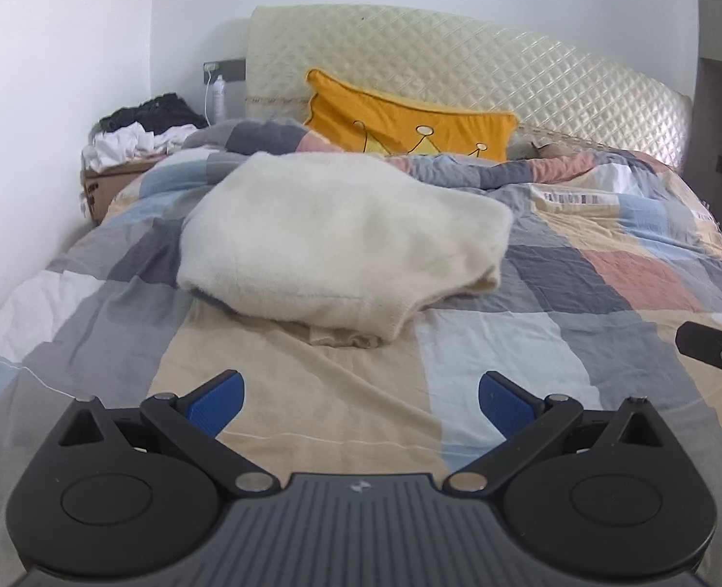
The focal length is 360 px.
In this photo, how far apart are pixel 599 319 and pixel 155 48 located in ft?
5.821

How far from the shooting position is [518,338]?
37.6 cm

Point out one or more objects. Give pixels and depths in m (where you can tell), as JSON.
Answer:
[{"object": "yellow crown cushion", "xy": [406, 121], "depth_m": 1.004}, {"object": "spray bottle", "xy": [219, 99], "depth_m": 1.190}, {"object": "quilted headboard", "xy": [508, 68], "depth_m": 1.007}, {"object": "checked quilt", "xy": [532, 354], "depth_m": 0.350}, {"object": "cream fleece garment", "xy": [335, 242]}]

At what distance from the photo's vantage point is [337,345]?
356mm

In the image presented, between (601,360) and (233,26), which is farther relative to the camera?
(233,26)

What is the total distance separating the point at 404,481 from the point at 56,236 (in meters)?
1.305

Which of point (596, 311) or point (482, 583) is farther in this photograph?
point (596, 311)

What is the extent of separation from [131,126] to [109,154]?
116 mm

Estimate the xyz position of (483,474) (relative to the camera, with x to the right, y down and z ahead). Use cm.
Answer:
(2.4, 3.6, 6.3)

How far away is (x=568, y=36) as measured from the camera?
962mm

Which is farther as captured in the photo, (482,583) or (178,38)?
(178,38)

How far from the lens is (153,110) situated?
1055 mm

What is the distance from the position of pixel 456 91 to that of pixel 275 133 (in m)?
0.696

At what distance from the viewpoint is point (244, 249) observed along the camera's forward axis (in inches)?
14.03

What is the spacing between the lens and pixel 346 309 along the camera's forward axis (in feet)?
1.172

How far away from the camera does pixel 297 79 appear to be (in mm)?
1099

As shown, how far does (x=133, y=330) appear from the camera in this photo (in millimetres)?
346

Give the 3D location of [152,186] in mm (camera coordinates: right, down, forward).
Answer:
(-469, -239, 703)
